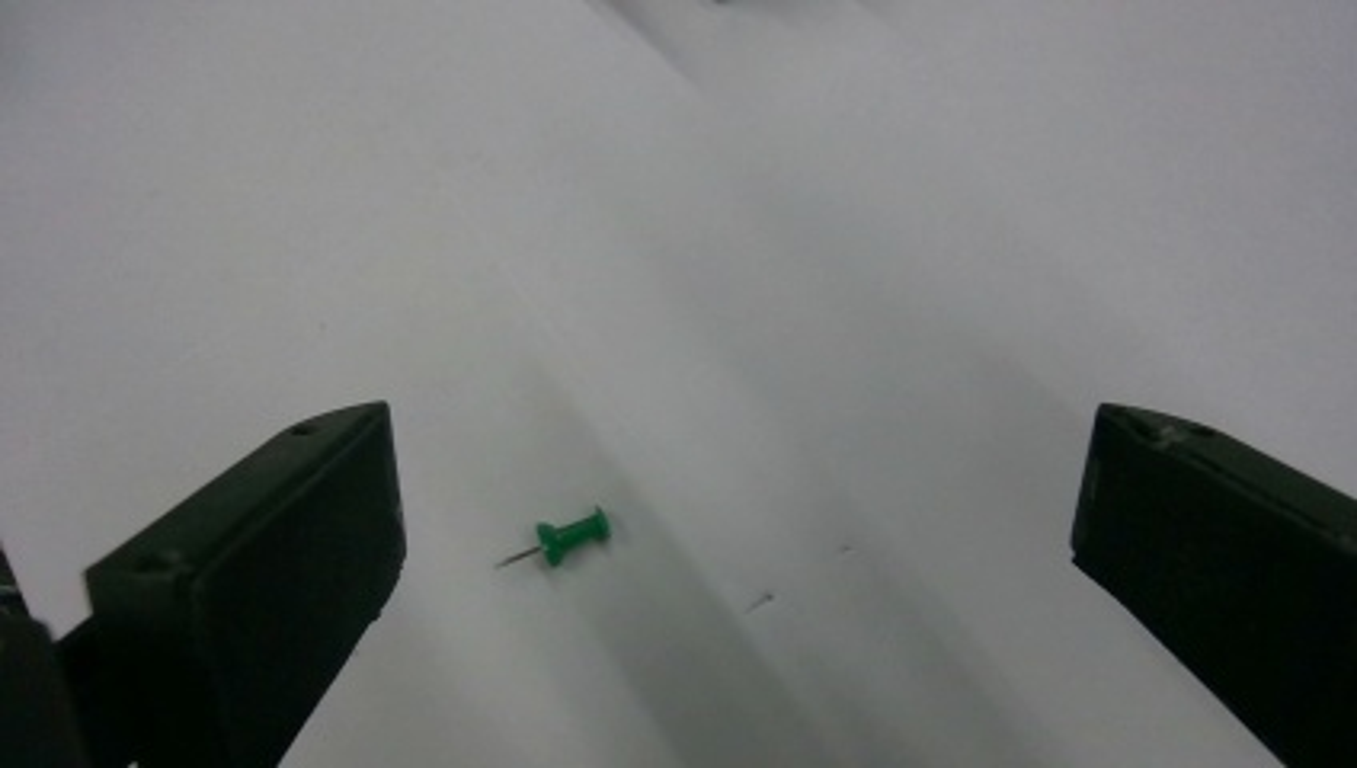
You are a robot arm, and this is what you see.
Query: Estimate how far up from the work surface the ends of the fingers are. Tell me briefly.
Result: The tips are 1.1 inches up.
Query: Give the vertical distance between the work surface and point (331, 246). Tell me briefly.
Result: Its height is 0.0 inches.
